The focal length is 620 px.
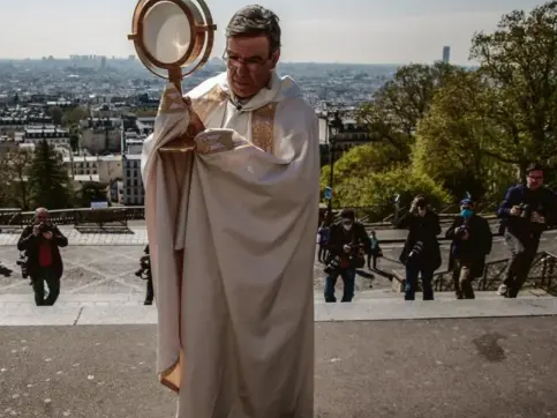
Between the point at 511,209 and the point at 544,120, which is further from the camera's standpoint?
the point at 544,120

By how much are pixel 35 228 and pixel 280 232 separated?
18.0 ft

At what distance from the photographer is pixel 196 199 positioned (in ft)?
9.83

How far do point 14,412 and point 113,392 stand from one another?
1.99 feet

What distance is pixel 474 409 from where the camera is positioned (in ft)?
12.8

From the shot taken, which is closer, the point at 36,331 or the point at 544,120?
the point at 36,331

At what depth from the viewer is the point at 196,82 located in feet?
12.7

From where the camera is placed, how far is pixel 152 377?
415 centimetres

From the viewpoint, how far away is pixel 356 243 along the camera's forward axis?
8188 millimetres

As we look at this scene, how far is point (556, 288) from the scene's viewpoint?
36.5 ft

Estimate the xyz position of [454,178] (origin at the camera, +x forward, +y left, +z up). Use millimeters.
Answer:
(34177, -9560, 1660)

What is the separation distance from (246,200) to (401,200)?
86.9 feet

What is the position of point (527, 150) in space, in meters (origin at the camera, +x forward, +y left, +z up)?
(28.93, -11.35, 2.66)

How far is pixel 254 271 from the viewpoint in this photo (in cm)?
302

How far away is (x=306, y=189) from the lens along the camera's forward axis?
9.88 ft

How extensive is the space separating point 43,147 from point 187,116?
67.4m

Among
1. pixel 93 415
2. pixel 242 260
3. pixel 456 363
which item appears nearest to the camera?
pixel 242 260

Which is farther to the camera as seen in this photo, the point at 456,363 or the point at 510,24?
the point at 510,24

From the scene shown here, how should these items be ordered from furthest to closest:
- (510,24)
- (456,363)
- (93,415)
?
(510,24) → (456,363) → (93,415)

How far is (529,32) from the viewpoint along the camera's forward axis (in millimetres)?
28129

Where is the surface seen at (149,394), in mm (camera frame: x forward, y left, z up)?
(3930, 833, -1193)

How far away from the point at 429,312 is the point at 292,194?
9.20 feet

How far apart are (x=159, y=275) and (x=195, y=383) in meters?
0.58
